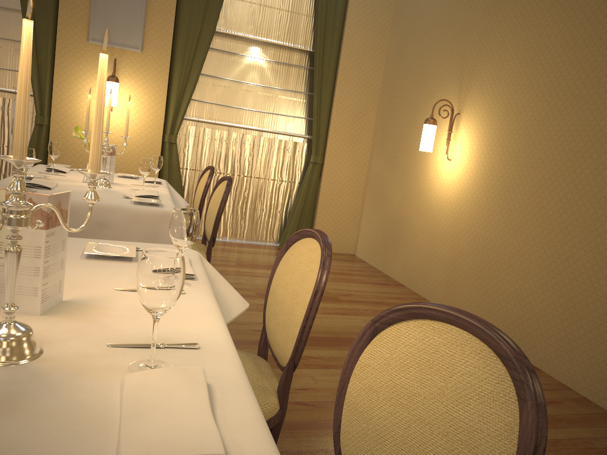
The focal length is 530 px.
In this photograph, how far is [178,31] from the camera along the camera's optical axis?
546 cm

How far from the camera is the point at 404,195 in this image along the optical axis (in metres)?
5.41

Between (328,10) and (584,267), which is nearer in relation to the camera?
(584,267)

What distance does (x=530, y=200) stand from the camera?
3.69 metres

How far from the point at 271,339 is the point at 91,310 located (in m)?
0.67

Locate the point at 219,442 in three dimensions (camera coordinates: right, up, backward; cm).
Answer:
(-12, -30, -75)

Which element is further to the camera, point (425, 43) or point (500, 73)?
point (425, 43)

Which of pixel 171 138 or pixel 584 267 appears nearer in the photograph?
pixel 584 267

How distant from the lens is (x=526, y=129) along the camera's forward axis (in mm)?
3804

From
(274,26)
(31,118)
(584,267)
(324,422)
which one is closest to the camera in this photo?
(324,422)

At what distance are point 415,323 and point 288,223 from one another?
521 centimetres

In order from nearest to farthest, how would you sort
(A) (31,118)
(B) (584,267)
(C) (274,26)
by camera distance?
(B) (584,267)
(A) (31,118)
(C) (274,26)

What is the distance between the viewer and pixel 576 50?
3424 mm

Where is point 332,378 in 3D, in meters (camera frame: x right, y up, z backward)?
(0.16, -0.82, -2.85)

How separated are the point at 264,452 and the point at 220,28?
553 centimetres

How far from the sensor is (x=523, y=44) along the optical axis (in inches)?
154

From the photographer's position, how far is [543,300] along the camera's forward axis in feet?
11.5

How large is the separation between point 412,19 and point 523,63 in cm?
202

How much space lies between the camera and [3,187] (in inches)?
113

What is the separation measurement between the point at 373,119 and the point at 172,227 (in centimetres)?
505

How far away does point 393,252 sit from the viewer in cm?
551

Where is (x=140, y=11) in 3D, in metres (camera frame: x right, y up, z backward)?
(-1.64, 2.17, -5.27)

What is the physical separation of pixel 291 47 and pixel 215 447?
5.68 meters
